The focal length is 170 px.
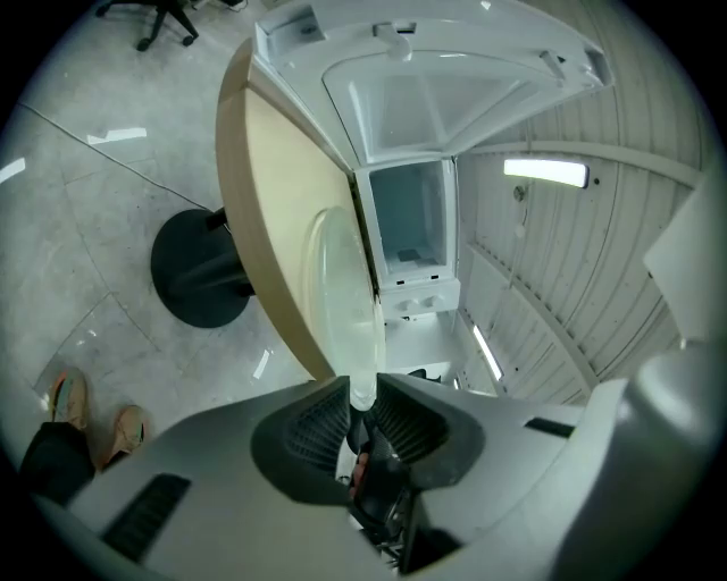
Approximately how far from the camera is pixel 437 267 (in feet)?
1.54

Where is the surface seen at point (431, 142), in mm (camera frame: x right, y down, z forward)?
(125, -272, 243)

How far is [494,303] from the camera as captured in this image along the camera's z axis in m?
2.84

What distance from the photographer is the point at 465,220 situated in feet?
10.18

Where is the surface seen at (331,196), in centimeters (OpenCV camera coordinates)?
(-4.1, -12.1, 20.3)

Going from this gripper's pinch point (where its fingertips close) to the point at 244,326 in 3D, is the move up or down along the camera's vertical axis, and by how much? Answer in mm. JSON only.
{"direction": "down", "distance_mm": 137}

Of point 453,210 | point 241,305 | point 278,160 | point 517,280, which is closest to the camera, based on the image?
point 278,160

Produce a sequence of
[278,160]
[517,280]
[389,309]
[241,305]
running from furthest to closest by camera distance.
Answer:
1. [517,280]
2. [241,305]
3. [389,309]
4. [278,160]

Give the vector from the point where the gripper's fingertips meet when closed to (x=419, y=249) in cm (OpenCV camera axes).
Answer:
(19.5, -20.1, 47.8)

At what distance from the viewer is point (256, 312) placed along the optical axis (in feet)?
2.89

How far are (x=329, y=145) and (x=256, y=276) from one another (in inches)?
7.81

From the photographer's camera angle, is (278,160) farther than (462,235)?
No

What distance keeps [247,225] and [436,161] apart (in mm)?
458

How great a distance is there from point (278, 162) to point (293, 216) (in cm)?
3.6

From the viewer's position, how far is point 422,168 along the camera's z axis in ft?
1.56

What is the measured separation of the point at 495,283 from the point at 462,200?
1.74m

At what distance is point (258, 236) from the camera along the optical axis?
2.95 inches

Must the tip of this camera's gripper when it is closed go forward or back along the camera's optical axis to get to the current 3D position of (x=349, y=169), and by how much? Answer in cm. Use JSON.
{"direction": "forward", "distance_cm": 20.5}

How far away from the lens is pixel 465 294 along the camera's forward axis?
400.7cm

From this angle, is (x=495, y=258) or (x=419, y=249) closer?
(x=419, y=249)

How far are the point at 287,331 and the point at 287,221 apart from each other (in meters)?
0.07

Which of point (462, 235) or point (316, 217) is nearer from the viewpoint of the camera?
point (316, 217)

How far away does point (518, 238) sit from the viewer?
6.549ft

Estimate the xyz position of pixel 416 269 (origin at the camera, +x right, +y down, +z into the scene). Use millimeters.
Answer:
(156, -61, 486)

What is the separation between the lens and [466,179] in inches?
104.84

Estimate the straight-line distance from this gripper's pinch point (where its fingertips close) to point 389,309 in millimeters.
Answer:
411

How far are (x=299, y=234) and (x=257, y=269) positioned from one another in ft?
0.13
